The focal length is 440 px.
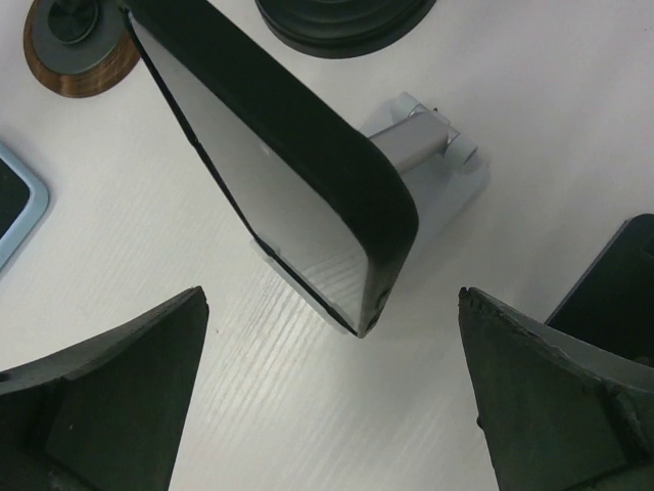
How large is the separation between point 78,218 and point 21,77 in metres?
0.11

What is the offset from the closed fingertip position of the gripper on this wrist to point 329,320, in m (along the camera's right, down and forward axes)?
(0.000, 0.021, 0.074)

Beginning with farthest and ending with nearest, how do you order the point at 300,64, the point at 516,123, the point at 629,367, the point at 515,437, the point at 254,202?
the point at 300,64, the point at 516,123, the point at 254,202, the point at 515,437, the point at 629,367

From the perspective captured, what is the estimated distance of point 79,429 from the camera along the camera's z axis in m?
0.08

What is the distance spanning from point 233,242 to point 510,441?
178 mm

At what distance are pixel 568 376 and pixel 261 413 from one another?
0.18 metres

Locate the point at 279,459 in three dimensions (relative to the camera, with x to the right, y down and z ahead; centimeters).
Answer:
(-2.4, 11.0, 22.5)

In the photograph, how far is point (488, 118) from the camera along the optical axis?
22.1 cm

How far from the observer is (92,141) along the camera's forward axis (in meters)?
0.28

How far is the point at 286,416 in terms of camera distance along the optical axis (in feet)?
0.74

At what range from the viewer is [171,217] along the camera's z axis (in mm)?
258

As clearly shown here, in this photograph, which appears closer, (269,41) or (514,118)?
(514,118)

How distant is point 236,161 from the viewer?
103 mm

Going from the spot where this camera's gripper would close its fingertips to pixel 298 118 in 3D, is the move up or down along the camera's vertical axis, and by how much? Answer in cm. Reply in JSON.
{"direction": "up", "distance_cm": 3.7}

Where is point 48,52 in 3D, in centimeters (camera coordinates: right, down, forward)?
(-17.8, -12.3, 28.4)

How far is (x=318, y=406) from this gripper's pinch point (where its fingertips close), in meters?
0.10

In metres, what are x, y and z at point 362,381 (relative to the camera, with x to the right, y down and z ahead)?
(0.018, 0.068, 0.220)

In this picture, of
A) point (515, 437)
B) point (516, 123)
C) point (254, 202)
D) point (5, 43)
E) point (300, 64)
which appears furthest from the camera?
point (5, 43)

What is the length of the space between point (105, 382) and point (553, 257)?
193mm

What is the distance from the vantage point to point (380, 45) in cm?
23.8

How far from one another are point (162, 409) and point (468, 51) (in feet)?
0.71

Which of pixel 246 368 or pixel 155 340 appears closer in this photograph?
pixel 155 340

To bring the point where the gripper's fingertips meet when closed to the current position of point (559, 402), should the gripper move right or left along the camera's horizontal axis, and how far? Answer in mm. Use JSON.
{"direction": "right", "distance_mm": 42}

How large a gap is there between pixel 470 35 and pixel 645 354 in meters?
0.17

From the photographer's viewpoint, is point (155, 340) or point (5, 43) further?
point (5, 43)

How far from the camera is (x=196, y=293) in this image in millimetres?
141

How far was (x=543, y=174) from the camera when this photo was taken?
212 mm
